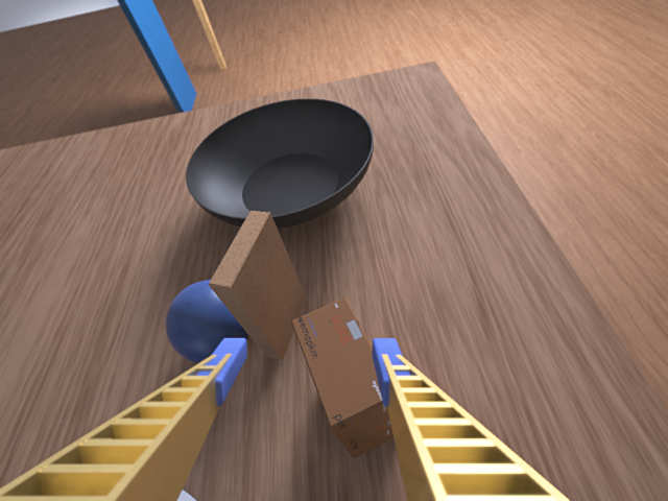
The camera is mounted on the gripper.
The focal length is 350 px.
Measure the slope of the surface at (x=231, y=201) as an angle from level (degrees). 32
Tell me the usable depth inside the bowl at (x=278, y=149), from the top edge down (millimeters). 50
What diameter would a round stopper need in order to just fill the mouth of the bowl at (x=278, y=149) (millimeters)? 205
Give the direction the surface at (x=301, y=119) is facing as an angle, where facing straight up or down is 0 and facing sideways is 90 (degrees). 54
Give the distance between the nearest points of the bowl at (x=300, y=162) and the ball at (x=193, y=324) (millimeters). 61
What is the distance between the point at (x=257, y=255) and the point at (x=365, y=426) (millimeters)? 119
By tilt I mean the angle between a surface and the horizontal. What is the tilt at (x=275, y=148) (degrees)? 32
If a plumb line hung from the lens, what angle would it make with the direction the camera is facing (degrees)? 39
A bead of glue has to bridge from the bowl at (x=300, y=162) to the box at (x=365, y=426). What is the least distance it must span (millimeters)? 126
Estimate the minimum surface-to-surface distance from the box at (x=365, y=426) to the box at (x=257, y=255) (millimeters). 36
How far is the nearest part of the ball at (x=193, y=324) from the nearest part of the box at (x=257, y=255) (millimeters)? 10
